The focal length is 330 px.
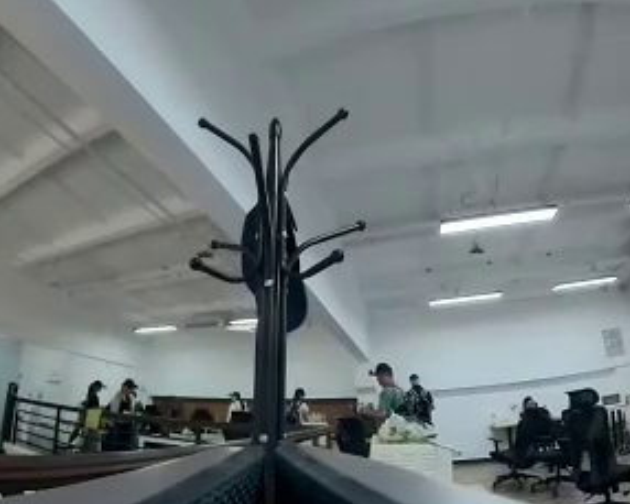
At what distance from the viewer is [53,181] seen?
324.6cm

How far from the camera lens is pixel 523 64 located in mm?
2514

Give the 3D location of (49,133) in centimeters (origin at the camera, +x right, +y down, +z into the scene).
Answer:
(-263.1, -128.3, 266.3)

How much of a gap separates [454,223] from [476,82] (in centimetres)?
128.8

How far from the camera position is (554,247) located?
4.809 metres

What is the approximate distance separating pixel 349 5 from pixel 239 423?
422.6cm

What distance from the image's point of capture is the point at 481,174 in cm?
362.6

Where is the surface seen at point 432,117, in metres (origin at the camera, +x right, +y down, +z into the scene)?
(1.132, -1.276, 3.056)

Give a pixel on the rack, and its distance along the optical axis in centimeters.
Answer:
(269, 280), 52.3 centimeters

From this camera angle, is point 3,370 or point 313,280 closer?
point 313,280

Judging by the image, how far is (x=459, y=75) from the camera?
265.3 centimetres

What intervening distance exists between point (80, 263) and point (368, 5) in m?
5.447

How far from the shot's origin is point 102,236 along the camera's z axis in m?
4.056

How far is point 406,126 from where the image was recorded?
3.145 meters

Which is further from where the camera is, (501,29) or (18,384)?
(18,384)

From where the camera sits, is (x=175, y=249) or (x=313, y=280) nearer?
(x=313, y=280)

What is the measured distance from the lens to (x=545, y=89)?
2.699 meters

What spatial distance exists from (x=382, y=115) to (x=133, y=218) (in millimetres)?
3283
